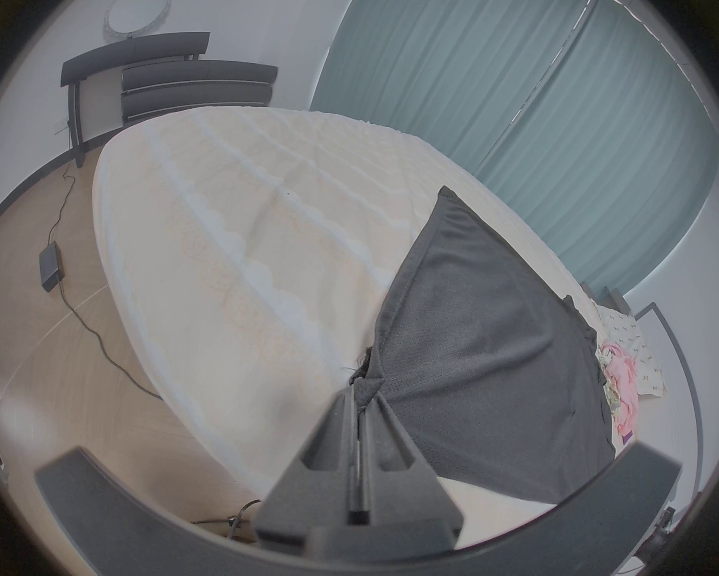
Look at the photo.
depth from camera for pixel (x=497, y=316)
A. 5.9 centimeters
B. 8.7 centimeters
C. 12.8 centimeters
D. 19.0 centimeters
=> D
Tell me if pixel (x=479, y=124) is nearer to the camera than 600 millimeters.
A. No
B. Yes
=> A
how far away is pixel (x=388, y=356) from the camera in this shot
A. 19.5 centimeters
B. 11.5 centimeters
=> B
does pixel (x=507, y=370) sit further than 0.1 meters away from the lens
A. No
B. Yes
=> B
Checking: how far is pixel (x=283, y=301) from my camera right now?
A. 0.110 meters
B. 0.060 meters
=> A
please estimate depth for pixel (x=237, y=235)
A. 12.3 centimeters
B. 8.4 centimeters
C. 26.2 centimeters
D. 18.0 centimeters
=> A
